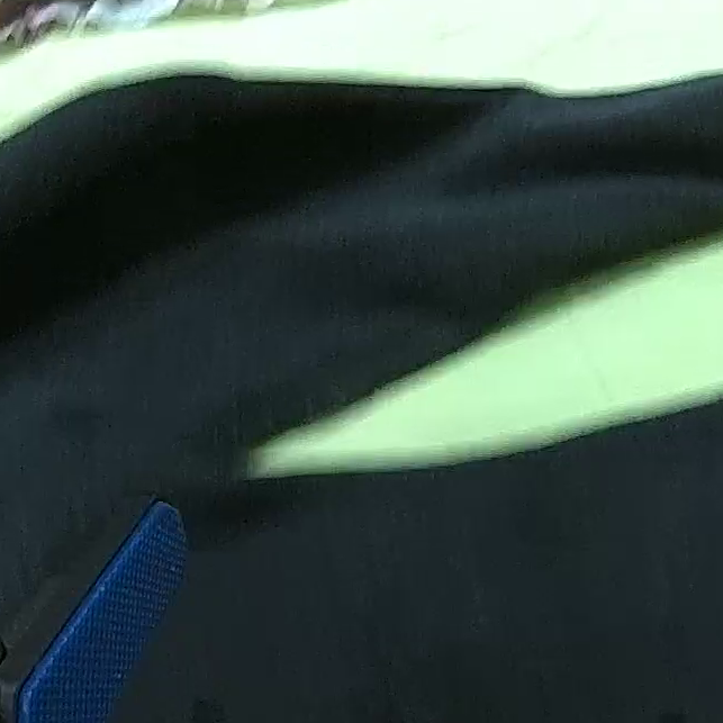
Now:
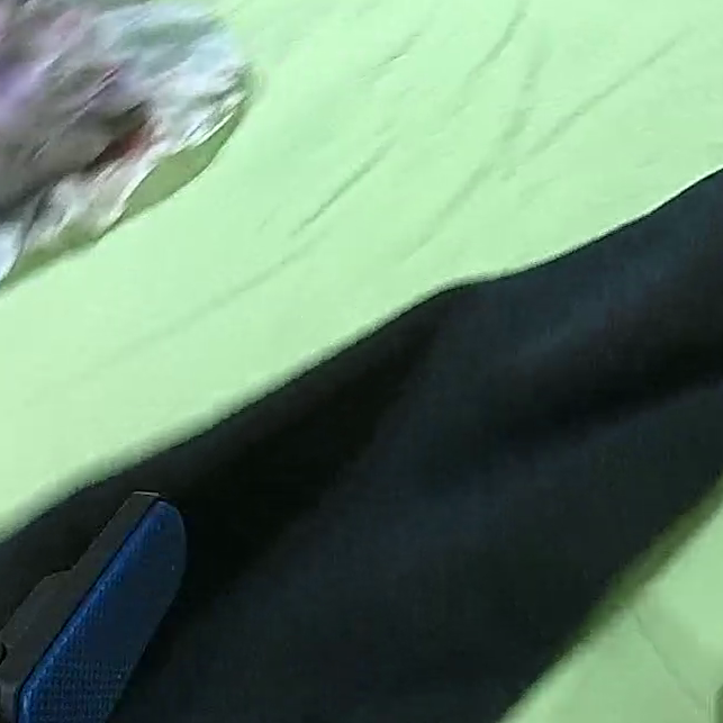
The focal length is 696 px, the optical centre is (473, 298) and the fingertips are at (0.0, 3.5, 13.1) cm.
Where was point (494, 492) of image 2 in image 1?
[494, 203]
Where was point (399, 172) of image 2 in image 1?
[492, 35]
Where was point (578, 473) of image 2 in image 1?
[555, 196]
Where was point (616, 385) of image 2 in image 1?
[601, 150]
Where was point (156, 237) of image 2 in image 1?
[291, 25]
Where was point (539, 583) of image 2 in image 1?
[504, 256]
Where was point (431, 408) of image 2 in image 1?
[461, 146]
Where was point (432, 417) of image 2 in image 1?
[460, 151]
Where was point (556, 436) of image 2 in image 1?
[549, 180]
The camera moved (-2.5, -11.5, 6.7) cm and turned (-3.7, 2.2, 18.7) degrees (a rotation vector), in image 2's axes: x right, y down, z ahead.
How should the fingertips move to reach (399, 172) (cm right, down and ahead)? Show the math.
Match in image 1: (492, 35)
Lens distortion: too large to triangulate
Depth by eye ~ 32.9 cm
Right of the camera = (x - centre x) * depth / focal length = (399 - 473) * 32.9 / 696 = -3.5 cm
Down from the camera = (y - centre y) * depth / focal length = (172 - 298) * 32.9 / 696 = -6.0 cm
From the fingertips = (right, down, depth) - fingertips = (-3.5, -6.0, 32.9) - (0.0, 3.5, 13.1) = (-3.5, -9.5, 19.8) cm
If I closed now, would that point be between the fingertips? no
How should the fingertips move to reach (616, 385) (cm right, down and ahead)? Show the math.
Match in image 1: (601, 150)
Lens distortion: small
With the camera's turn undone = (601, 150) rotated by (3.7, -2.2, -18.7) degrees = (514, 74)
Disparity in y = 74 - 385 = -311 px
Pixels from centre = 74 - 298 = -224 px
Depth = (focal length * move down - pixels from centre * move ahead) / disparity = (696 * (-11.5) - (-224) * 6.7) / (-311) = (-8004 - (-1500.8)) / (-311) = -6503.2 / (-311) = 20.9 cm
Right of the camera = (x - centre x) * depth / focal length = (616 - 473) * 20.9 / 696 = 4.3 cm
Down from the camera = (y - centre y) * depth / focal length = (385 - 298) * 20.9 / 696 = 2.6 cm
From the fingertips = (right, down, depth) - fingertips = (4.3, 2.6, 20.9) - (0.0, 3.5, 13.1) = (4.3, -0.9, 7.8) cm
If I closed now, would that point be between the fingertips? no
